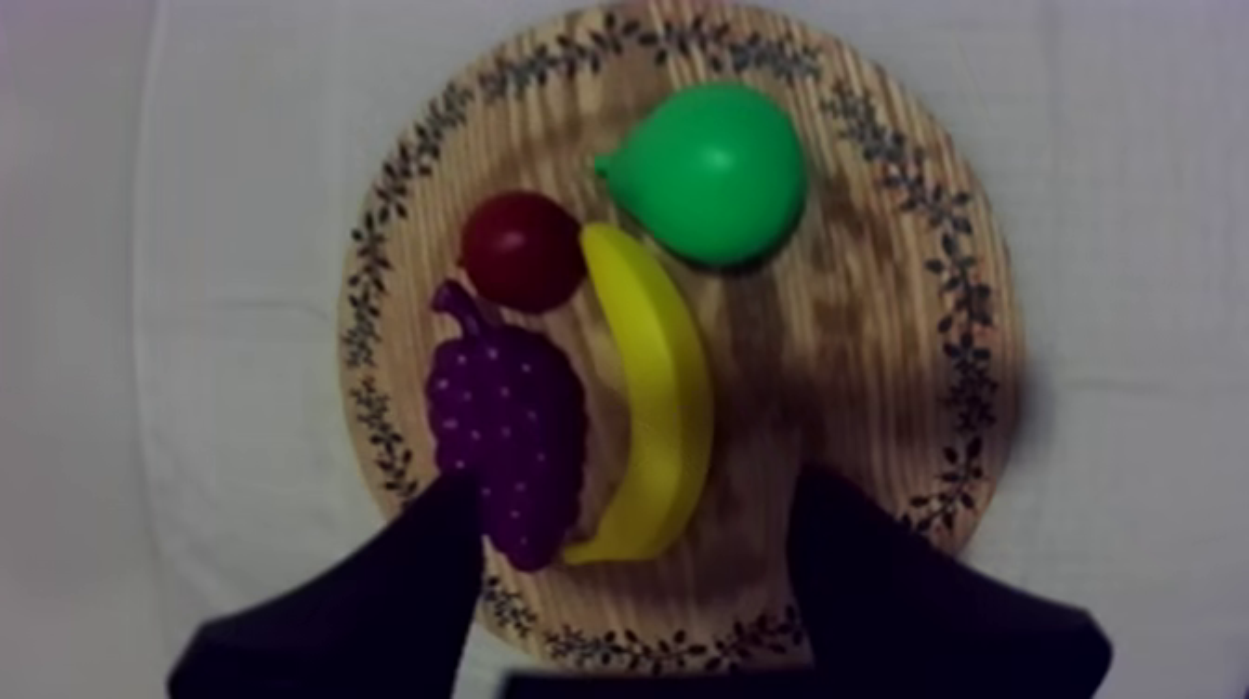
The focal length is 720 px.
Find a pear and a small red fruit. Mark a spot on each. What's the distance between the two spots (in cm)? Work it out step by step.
Pear: pixel (707, 173), depth ≈ 24.9 cm
Small red fruit: pixel (523, 251), depth ≈ 29.2 cm
Offset across the image ≈ 7.4 cm
Depth offset = 29.2 - 24.9 = 4.3 cm
Total distance = sqrt(offset across the image^2 + depth offset^2) = sqrt(7.4^2 + 4.3^2) = 8.6 cm
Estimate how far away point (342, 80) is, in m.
0.36
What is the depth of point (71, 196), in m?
0.38
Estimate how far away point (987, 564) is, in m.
0.29
